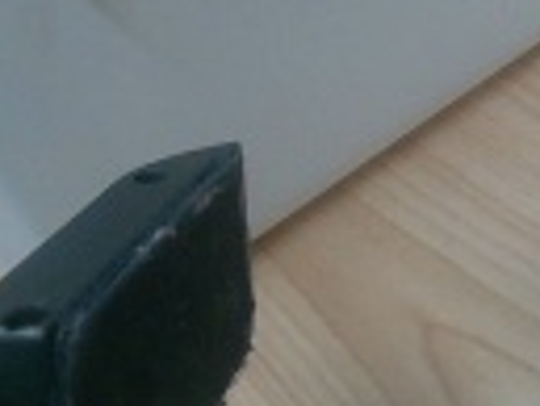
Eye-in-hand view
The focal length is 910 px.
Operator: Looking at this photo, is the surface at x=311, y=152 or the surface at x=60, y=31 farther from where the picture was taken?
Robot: The surface at x=311, y=152.
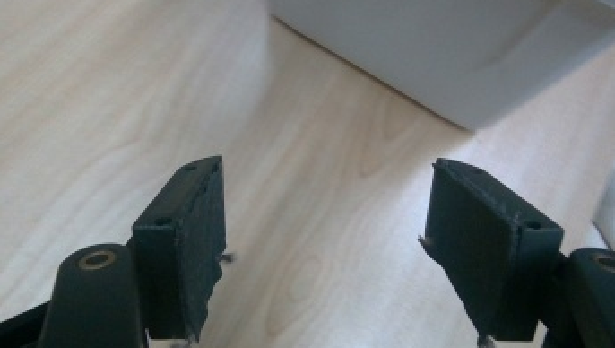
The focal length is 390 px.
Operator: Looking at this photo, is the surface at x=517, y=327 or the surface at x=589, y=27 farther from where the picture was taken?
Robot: The surface at x=589, y=27.
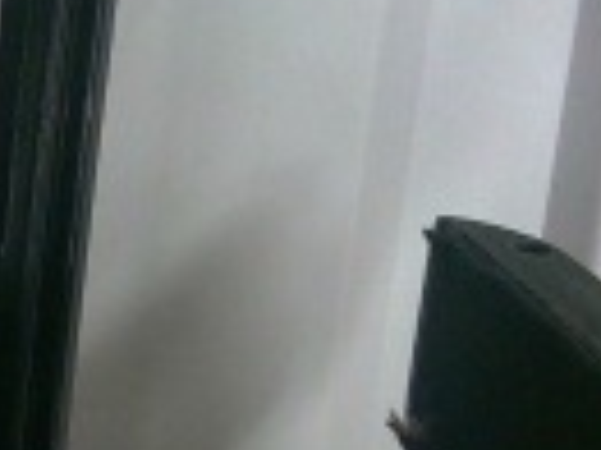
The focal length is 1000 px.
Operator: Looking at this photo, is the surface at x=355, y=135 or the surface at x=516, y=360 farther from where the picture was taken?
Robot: The surface at x=355, y=135.
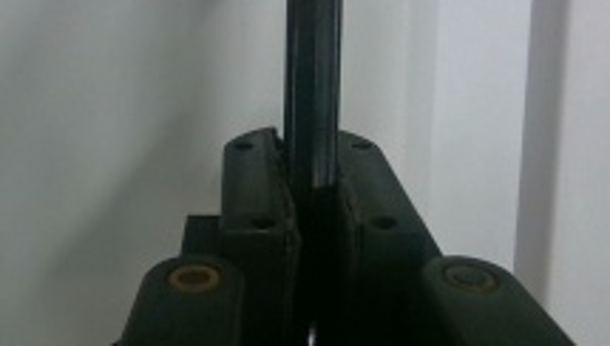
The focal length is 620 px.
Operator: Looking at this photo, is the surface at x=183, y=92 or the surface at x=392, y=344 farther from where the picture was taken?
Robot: The surface at x=183, y=92.
